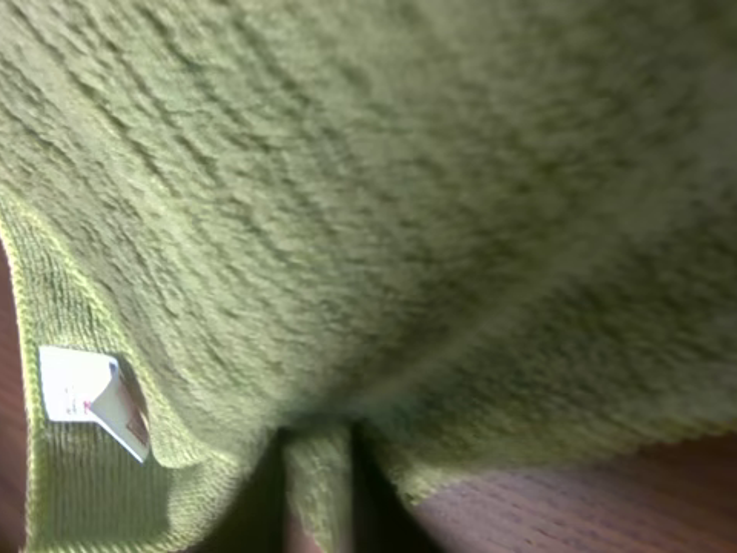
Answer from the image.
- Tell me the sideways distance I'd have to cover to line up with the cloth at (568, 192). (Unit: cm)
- Right 3.2cm
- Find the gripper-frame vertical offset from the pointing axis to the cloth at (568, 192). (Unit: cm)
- Up 5.5cm
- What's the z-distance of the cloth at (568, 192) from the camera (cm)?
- 6.1cm
